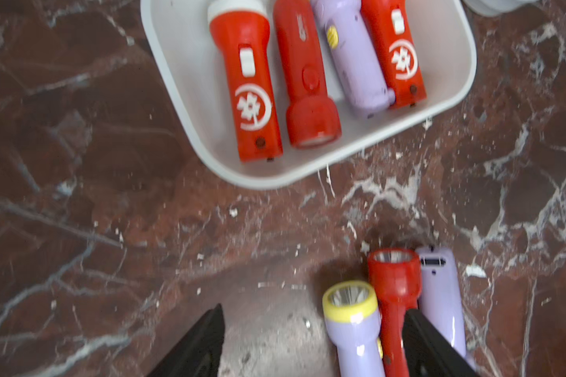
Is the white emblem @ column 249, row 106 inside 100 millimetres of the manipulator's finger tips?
No
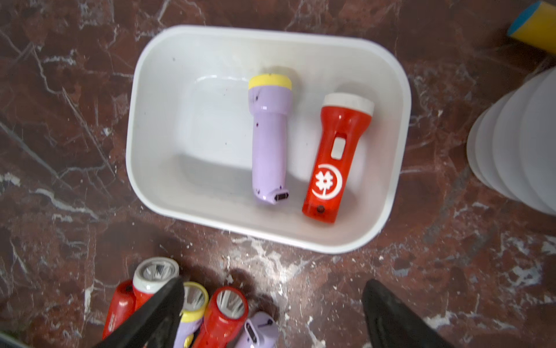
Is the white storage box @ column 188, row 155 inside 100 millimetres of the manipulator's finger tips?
No
